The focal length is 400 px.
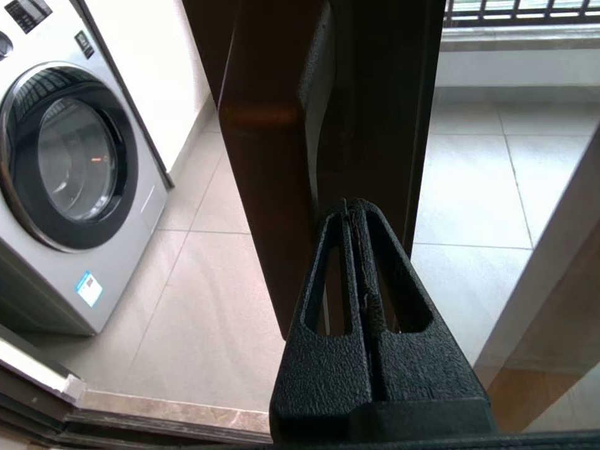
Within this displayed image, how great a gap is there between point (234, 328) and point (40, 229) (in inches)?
22.85

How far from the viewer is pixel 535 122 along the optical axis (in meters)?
1.64

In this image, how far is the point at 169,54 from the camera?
1587 millimetres

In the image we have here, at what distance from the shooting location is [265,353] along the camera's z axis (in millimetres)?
1168

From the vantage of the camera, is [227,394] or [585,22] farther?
[585,22]

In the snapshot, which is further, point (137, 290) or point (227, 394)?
point (137, 290)

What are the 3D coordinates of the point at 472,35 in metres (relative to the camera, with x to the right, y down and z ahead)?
(0.696, -0.762, 1.587)

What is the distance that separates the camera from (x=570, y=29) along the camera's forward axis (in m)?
1.52

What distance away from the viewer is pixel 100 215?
45.99 inches

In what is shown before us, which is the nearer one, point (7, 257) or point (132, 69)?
point (7, 257)

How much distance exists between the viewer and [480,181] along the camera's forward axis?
4.844 ft

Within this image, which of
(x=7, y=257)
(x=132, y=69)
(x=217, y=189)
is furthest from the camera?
(x=217, y=189)

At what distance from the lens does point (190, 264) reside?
55.47 inches

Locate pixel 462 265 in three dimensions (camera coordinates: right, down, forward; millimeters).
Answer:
(517, 132, 1261)

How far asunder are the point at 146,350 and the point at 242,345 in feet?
0.97

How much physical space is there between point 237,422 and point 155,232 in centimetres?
77.8

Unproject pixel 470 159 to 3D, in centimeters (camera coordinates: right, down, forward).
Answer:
(67.3, -26.0, 155.8)

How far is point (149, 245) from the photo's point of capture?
4.874 feet

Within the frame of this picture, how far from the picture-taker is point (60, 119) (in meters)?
1.04

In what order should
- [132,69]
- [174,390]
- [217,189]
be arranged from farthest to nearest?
[217,189], [132,69], [174,390]

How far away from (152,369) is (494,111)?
1.66 meters

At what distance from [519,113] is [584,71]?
11.02 inches

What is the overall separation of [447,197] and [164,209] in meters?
1.08
